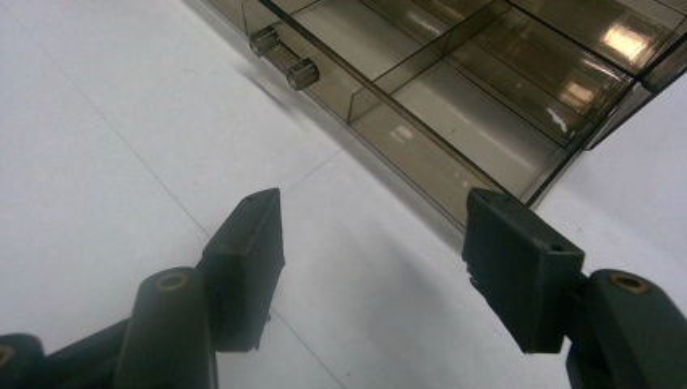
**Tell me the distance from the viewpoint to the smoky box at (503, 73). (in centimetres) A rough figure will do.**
18 cm

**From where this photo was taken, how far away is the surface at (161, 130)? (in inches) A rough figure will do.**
6 in

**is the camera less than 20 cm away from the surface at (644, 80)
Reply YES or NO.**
YES

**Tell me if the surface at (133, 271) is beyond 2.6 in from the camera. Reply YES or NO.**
YES

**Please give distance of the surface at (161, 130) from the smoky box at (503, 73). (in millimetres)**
161 mm

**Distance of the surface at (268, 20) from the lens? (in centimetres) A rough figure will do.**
15 cm

